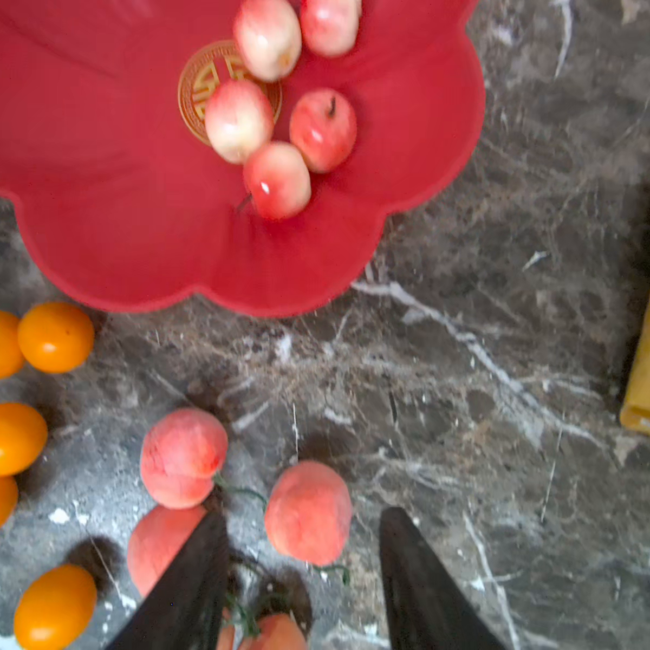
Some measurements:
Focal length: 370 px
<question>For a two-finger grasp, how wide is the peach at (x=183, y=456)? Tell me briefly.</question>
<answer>The peach at (x=183, y=456) is roughly 0.036 metres across.</answer>
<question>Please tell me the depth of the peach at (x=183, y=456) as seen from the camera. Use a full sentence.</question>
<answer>Measured from the camera, the peach at (x=183, y=456) is 0.163 metres away.</answer>
